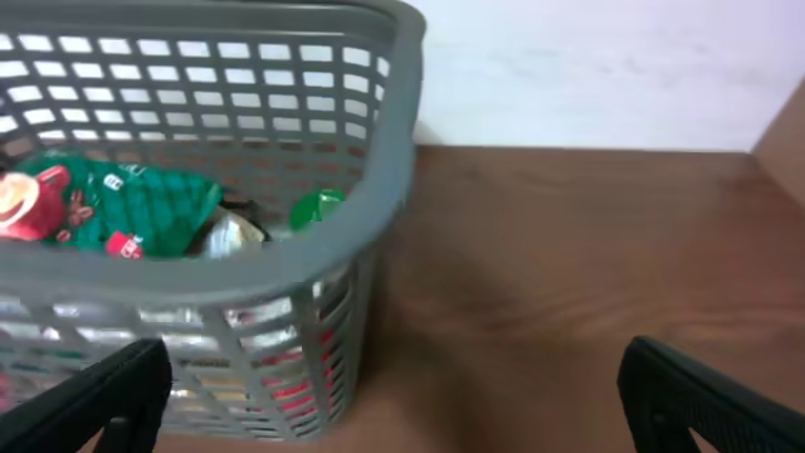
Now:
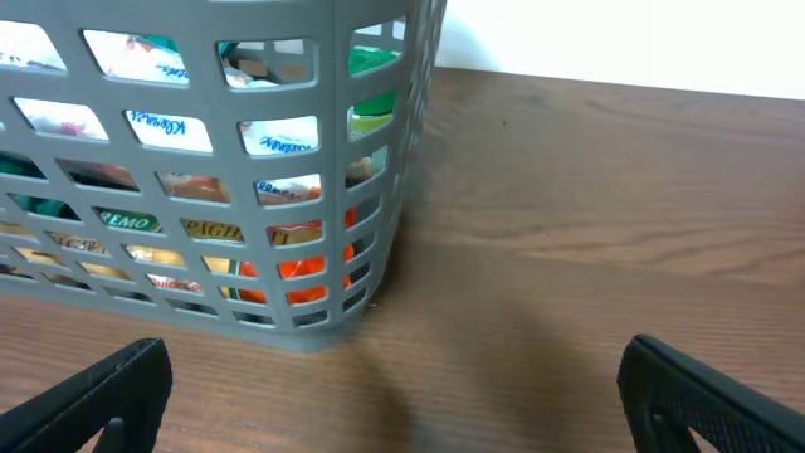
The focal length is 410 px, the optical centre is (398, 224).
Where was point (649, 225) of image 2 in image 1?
[563, 298]
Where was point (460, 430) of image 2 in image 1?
out of view
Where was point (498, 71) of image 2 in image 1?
[448, 144]
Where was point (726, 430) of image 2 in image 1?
on the gripper
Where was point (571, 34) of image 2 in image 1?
[505, 113]
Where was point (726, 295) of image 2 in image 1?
[615, 356]
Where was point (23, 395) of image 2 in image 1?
out of view
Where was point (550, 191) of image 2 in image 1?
[487, 272]
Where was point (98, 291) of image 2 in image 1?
hidden
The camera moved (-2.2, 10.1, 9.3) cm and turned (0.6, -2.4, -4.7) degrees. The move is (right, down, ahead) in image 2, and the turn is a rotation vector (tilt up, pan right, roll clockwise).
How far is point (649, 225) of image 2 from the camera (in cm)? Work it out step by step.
Match in image 1: (563, 298)
Lens distortion: small
With the camera's turn undone = (563, 298) rotated by (-0.6, 2.4, 4.7) degrees = (577, 318)
Shift in y = 318 − 225 = 93 px
Pixels from centre = 318 − 224 = 94 px
Depth = (focal length × move down − pixels from centre × move ahead) / shift = (410 × 10.1 − 94 × 9.3) / 93 = (4141 − 874.2) / 93 = 3266.8 / 93 = 35.1 cm
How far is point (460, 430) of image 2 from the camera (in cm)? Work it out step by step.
Match in image 1: out of view, so can't triangulate
Depth ≈ 22.0 cm
